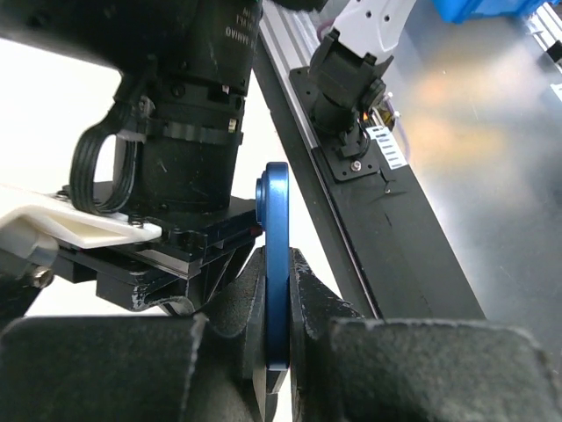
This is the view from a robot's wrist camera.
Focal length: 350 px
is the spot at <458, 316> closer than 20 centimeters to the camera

No.

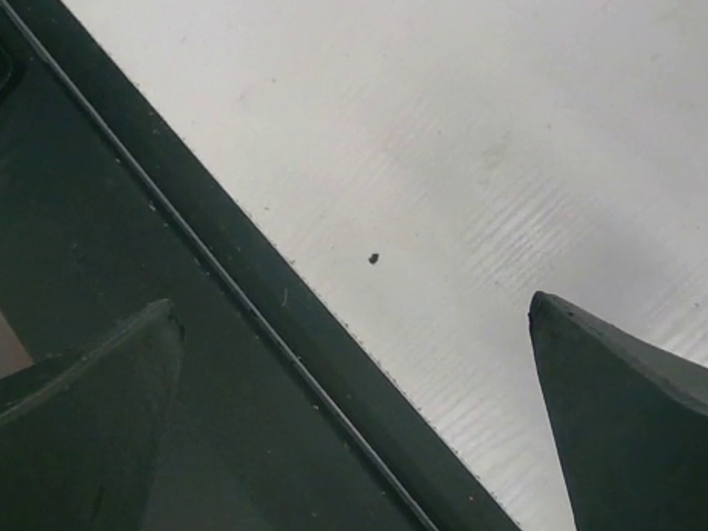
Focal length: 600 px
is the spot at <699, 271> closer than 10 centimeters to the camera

No.

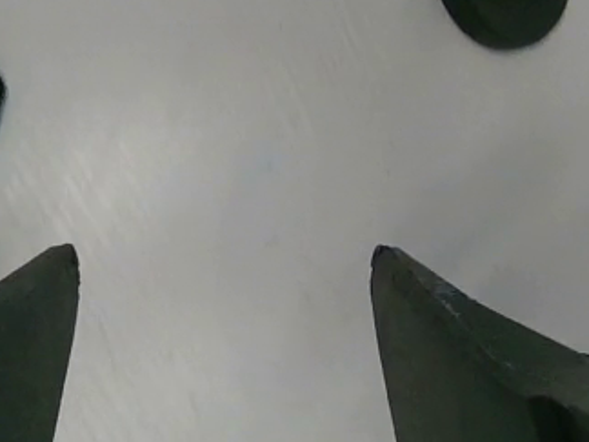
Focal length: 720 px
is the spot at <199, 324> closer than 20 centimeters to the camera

No.

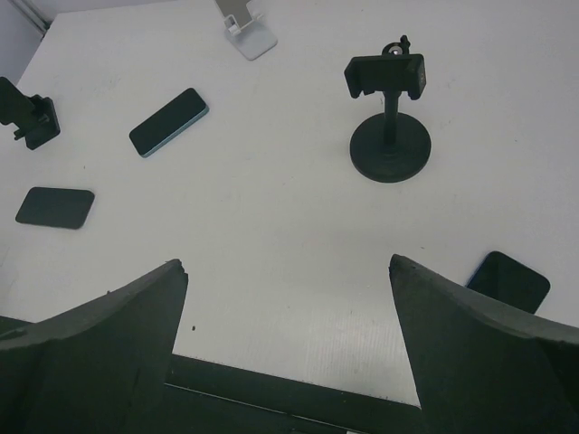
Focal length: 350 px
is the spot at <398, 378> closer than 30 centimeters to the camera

No.

